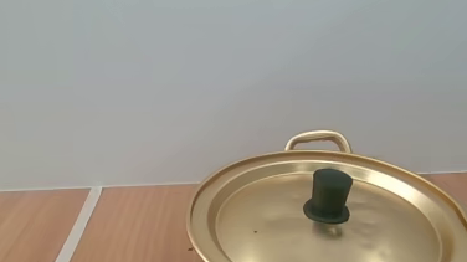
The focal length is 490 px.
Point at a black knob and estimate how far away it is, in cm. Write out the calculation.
Location: (328, 195)
Endpoints: (325, 225), (330, 168)
Size in the image = √((330 − 325)² + (225 − 168)²) = 57 px
Actual size ≈ 3.4 cm
Depth = focal length × actual size / size in the image = 490 × 3.4 / 57 = 29.2 cm
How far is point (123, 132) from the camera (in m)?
0.476
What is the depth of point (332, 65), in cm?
44.4
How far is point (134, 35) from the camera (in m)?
0.429
